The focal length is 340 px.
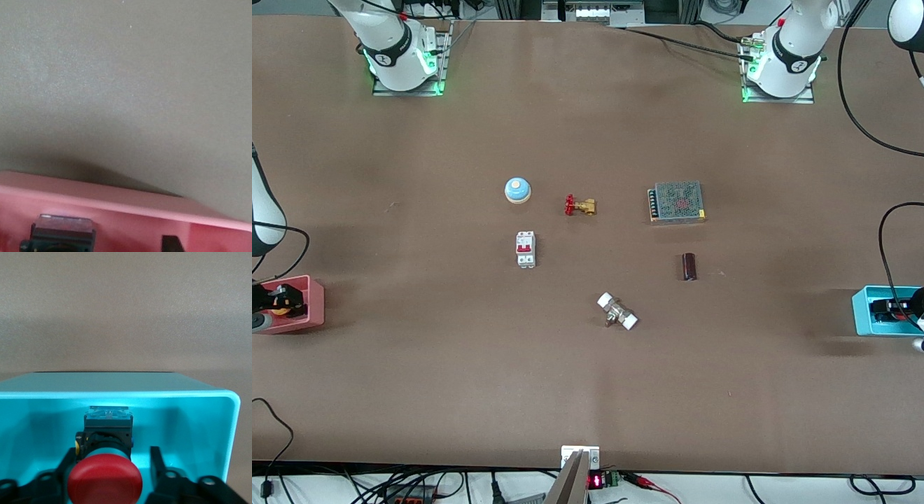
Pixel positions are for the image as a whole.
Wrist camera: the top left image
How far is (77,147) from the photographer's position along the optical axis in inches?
8.27

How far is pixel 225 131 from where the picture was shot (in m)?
0.222

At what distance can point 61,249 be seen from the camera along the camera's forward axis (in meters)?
0.161

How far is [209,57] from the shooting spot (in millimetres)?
219

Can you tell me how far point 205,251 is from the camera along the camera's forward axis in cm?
19.9

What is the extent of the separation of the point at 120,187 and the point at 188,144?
5.2 cm

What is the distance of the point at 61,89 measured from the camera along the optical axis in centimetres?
20.7

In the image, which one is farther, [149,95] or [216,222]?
[149,95]

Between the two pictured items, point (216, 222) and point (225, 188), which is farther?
point (225, 188)

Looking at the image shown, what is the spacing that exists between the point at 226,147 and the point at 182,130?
1.22 inches

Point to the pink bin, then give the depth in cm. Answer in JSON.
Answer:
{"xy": [107, 206], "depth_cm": 15.1}

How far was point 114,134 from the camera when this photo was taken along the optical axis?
0.213 metres

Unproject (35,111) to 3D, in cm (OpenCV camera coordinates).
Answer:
(-5.6, -0.9, 20.6)

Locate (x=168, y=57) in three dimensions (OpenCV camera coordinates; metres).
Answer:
(0.027, -0.043, 0.216)

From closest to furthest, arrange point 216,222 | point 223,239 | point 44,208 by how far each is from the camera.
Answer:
point 216,222
point 223,239
point 44,208

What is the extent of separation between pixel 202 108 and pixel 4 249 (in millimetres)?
154

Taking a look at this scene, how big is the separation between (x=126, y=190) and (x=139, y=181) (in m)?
0.011

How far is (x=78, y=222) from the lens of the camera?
0.201 m
